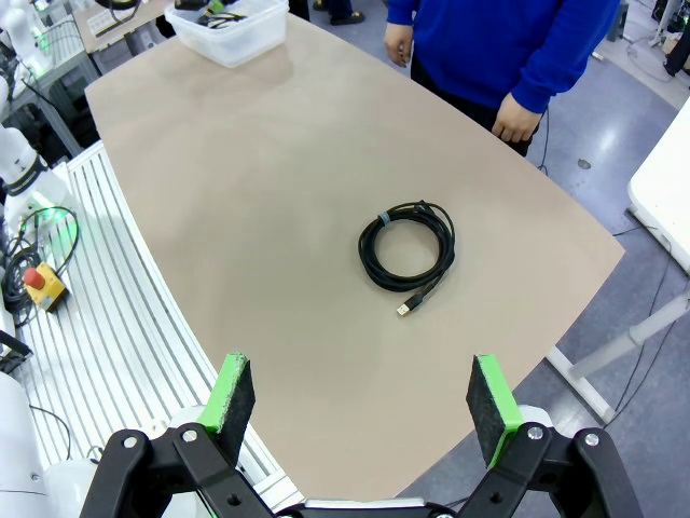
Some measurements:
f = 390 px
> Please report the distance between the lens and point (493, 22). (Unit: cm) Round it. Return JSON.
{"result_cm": 63}
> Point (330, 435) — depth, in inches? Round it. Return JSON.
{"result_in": 17}
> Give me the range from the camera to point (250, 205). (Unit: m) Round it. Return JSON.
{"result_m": 0.59}
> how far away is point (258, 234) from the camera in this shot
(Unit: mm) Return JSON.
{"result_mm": 566}
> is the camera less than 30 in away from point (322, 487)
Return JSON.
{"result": true}
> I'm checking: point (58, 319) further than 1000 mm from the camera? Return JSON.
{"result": false}
